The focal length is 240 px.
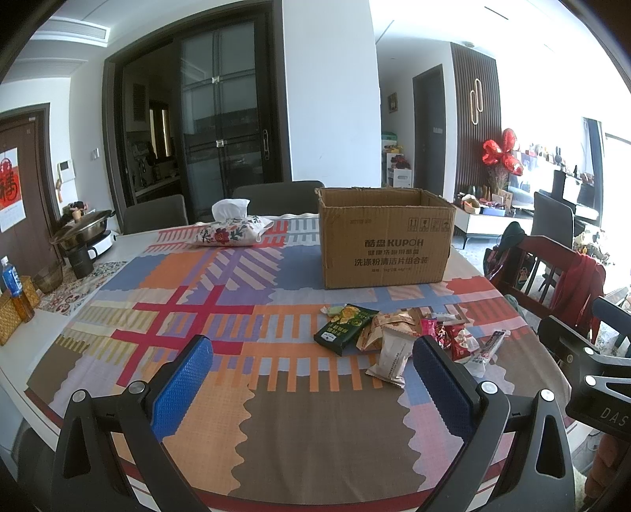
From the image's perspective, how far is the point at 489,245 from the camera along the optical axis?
2172 millimetres

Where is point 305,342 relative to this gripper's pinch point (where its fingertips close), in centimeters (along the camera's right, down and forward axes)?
(-0.9, 6.7, 19.2)

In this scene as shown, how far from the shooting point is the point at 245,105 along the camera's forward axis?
1350mm

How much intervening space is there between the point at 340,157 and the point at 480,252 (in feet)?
5.826

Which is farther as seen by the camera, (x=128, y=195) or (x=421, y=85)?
(x=421, y=85)

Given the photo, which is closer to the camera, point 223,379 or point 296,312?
point 223,379

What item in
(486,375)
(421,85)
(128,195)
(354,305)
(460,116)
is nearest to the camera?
(486,375)

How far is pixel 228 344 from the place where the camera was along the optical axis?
32.1 centimetres

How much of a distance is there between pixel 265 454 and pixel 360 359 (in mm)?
166

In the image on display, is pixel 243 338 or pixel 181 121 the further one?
pixel 181 121

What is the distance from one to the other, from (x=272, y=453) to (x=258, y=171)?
1.679m

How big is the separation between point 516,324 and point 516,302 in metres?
0.271

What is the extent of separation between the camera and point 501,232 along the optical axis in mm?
2058

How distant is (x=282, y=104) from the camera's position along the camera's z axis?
1265 millimetres

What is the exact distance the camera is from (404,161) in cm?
348.7

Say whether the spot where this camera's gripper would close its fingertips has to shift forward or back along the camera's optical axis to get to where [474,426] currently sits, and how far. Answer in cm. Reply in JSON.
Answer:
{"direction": "back", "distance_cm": 8.1}

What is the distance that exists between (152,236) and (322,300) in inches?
29.98

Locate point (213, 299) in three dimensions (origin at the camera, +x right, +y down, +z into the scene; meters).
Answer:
(-0.183, 0.058, 0.420)

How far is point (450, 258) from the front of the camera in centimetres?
50.8

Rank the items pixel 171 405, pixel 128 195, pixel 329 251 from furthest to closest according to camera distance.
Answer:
pixel 128 195 → pixel 329 251 → pixel 171 405

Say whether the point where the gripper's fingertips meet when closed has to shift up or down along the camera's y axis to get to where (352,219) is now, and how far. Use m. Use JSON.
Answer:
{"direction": "up", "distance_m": 0.109}

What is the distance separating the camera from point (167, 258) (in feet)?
1.956

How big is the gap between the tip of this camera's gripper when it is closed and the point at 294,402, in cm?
16.0

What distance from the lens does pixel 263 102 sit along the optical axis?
1.329m

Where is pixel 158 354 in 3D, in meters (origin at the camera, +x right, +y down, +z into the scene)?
(-0.233, 0.131, 0.296)

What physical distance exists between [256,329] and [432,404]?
0.862ft

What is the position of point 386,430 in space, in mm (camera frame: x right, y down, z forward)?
(76, 167, 201)
